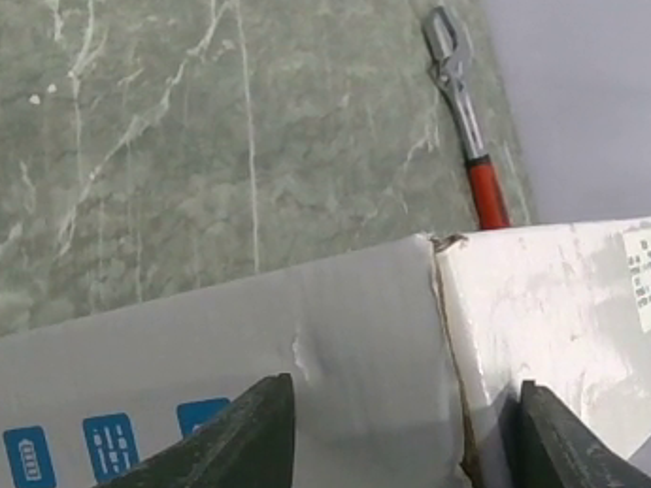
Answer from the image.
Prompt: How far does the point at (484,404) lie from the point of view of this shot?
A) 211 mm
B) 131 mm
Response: B

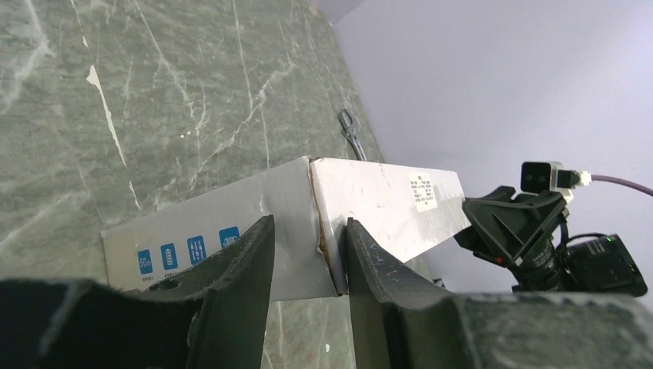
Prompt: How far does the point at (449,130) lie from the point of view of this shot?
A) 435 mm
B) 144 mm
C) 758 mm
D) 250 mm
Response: C

